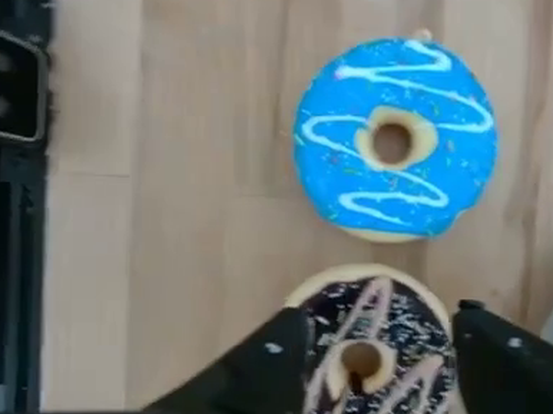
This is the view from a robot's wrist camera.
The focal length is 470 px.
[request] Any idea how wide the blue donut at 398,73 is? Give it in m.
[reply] 0.081
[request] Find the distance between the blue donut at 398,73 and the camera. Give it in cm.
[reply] 18.2
